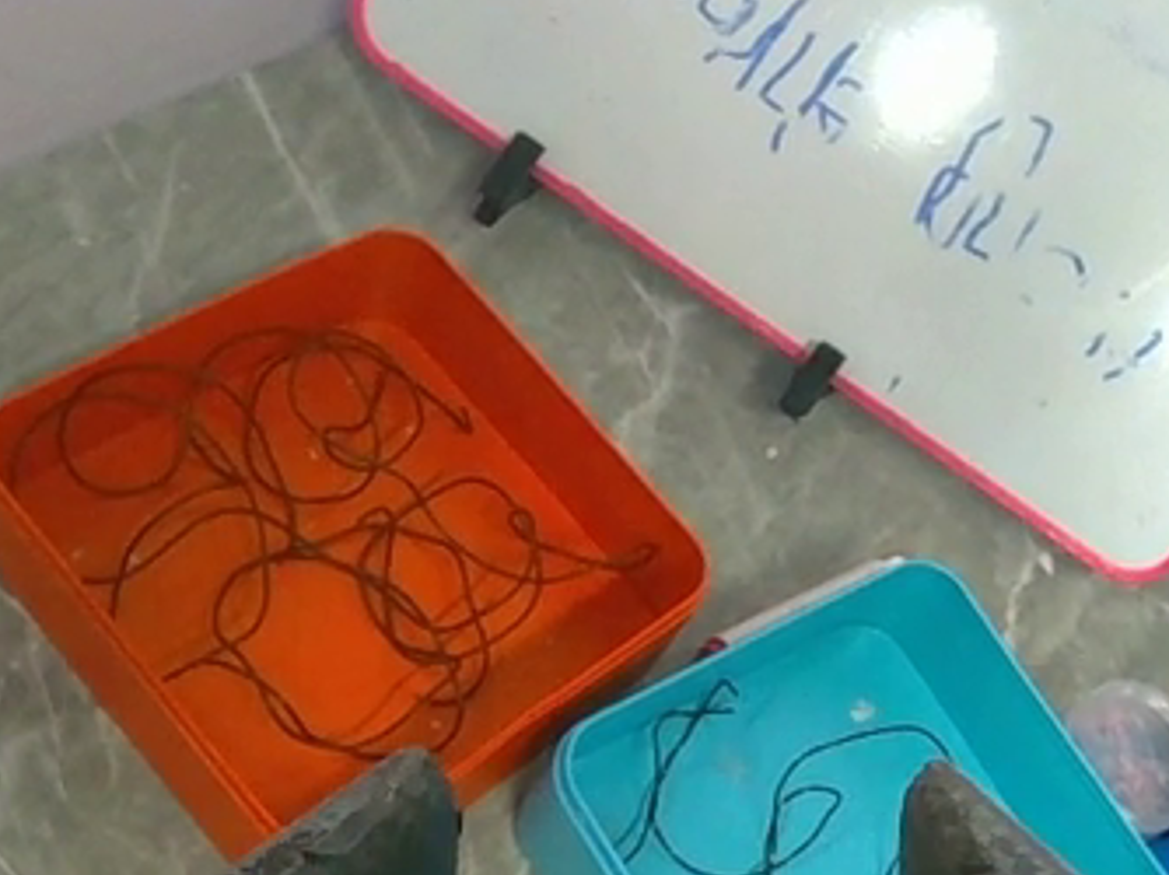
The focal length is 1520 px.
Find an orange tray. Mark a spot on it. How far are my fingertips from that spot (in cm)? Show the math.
Where the fingertips would meet: pixel (672, 782), depth ≈ 14.9 cm
Orange tray: pixel (341, 551), depth ≈ 54.8 cm
Ahead = object depth - fingertip depth = 54.8 - 14.9 = 39.9 cm
Right of the fingertips ≈ -13.6 cm
Down from the fingertips ≈ -3.7 cm
Straight-line distance = √(ahead² + right² + down²) = √(39.9² + (-13.6)² + (-3.7)²) = 42.3 cm
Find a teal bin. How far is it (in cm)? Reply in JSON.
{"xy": [712, 806], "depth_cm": 55.7}
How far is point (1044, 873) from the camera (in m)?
0.110
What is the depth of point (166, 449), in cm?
53.8
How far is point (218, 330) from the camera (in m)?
0.526
